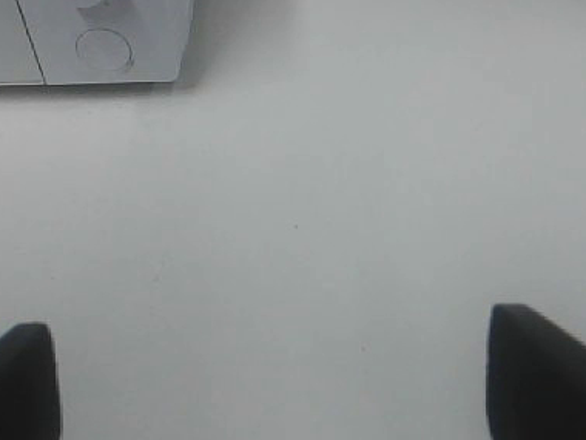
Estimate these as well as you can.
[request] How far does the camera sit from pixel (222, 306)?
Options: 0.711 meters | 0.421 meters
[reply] 0.421 meters
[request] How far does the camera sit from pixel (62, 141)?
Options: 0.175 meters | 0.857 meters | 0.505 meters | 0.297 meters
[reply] 0.505 meters
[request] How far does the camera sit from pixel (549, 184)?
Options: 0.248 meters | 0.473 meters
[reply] 0.473 meters
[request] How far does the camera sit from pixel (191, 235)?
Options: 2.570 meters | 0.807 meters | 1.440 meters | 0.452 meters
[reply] 0.452 meters
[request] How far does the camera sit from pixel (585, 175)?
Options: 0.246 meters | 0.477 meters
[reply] 0.477 meters
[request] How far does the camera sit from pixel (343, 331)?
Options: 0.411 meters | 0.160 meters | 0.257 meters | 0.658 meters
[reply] 0.411 meters
